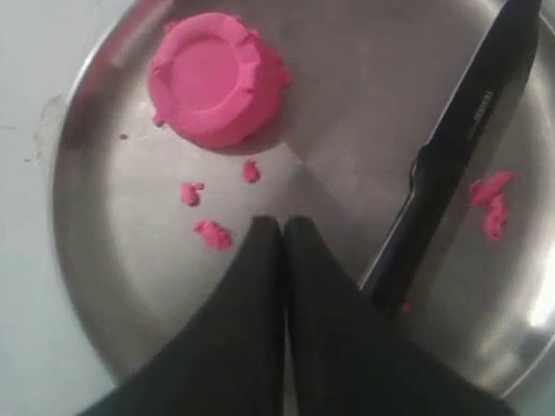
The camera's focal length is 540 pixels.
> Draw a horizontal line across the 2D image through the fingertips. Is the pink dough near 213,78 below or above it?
In the 2D image, the pink dough near 213,78 is above the fingertips.
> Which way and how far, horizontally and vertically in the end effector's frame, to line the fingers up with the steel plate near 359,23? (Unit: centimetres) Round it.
It's 5 cm to the right and 3 cm up.
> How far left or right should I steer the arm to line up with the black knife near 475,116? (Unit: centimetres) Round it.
10 cm to the right, more or less.
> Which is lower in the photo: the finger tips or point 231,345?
In the photo, point 231,345 appears lower than the finger tips.
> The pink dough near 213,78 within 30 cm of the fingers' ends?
yes
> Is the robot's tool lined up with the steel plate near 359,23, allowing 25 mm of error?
no
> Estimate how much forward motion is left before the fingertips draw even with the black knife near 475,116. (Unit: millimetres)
Close to 142 mm.
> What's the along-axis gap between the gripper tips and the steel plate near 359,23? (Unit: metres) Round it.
The steel plate near 359,23: 0.19 m.
